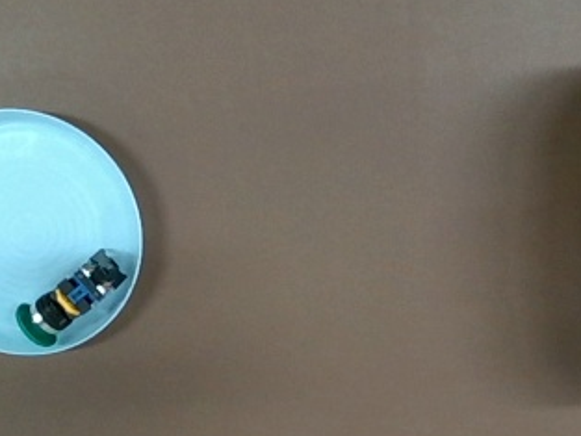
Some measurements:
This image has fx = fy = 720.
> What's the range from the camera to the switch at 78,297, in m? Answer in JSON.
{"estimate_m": 0.514}
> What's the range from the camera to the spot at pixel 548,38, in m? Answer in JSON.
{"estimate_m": 0.512}
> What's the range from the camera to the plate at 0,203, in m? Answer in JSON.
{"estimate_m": 0.546}
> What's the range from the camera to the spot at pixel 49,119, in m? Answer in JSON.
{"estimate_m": 0.520}
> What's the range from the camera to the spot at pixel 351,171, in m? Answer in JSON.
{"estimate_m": 0.532}
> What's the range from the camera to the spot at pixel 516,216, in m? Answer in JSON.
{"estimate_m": 0.530}
